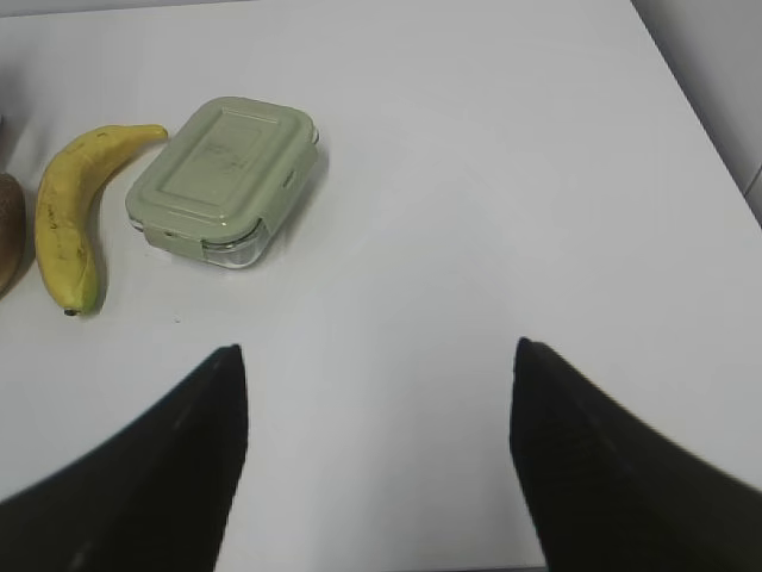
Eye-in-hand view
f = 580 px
Question: Do we move right or left to line up with the banana located at x=77, y=172?
Answer: Left for the banana located at x=77, y=172.

Question: What advance is still needed to bring the fingertips level with the banana located at x=77, y=172?
Answer: Approximately 36.4 centimetres.

